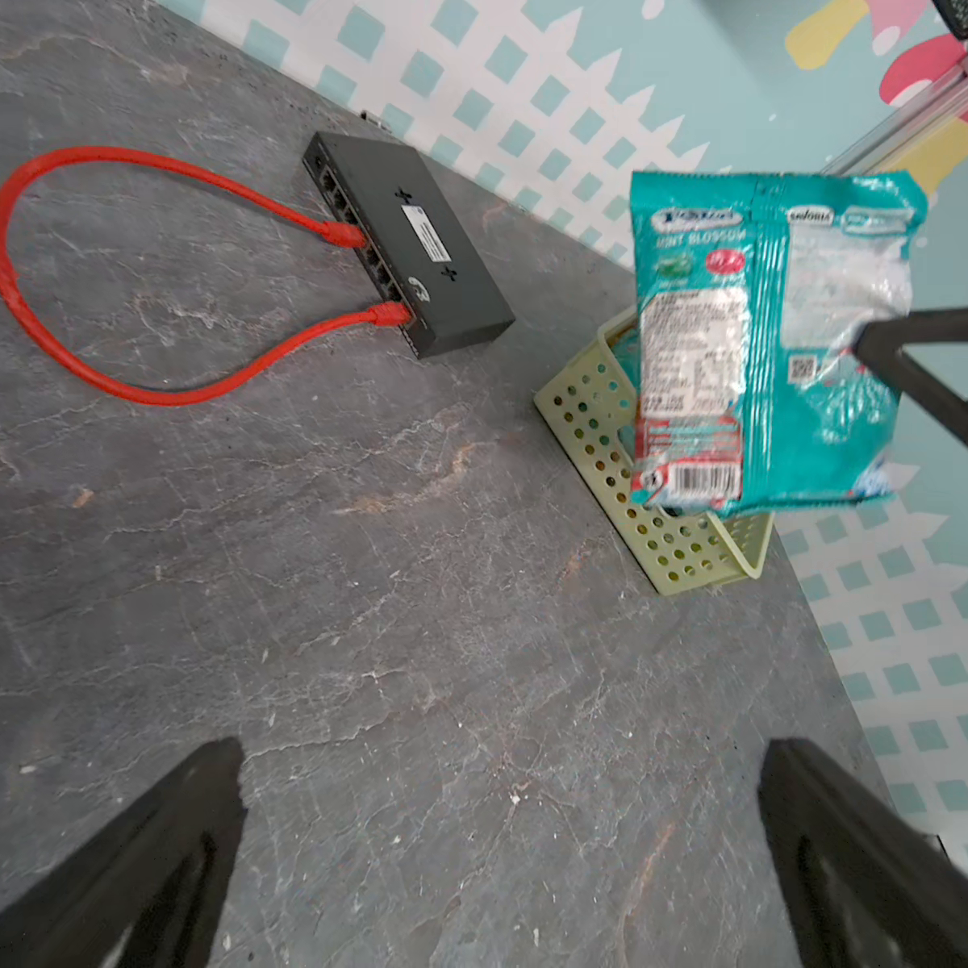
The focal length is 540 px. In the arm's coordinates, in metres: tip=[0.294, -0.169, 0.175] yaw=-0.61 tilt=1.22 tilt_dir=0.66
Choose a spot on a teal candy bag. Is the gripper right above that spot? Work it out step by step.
Teal candy bag: pixel (770, 260)
Spot straight below the gripper: (213, 842)
Error right in the image ≈ 0.128 m
Error up in the image ≈ 0.209 m
Image right, in the arm's axes = (cos(yaw), sin(yaw)) = (cos(-0.61), sin(-0.61)) = (0.820, -0.573)
Image up, in the arm's axes = (-sin(yaw), cos(yaw)) = (0.573, 0.820)
Move = error right · image right + error up · image up = 0.128 · (0.820, -0.573) + 0.209 · (0.573, 0.820) = (0.225, 0.098) m
Goal = tip + move = (0.294, -0.169) + (0.225, 0.098) = (0.519, -0.071) m
Length of the move = √(0.225² + 0.098²) = 0.245 m
Lined up (within 0.02 m)? 0.245 ≥ 0.02, so no
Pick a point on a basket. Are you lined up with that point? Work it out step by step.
Basket: pixel (690, 549)
Spot straight below the gripper: (213, 842)
Error right in the image ≈ 0.282 m
Error up in the image ≈ 0.186 m
Image right, in the arm's axes = (cos(yaw), sin(yaw)) = (cos(-0.61), sin(-0.61)) = (0.820, -0.573)
Image up, in the arm's axes = (-sin(yaw), cos(yaw)) = (0.573, 0.820)
Move = error right · image right + error up · image up = 0.282 · (0.820, -0.573) + 0.186 · (0.573, 0.820) = (0.338, -0.009) m
Goal = tip + move = (0.294, -0.169) + (0.338, -0.009) = (0.632, -0.178) m
Length of the move = √(0.338² + (-0.009)²) = 0.338 m
Lined up (within 0.02 m)? 0.338 ≥ 0.02, so no
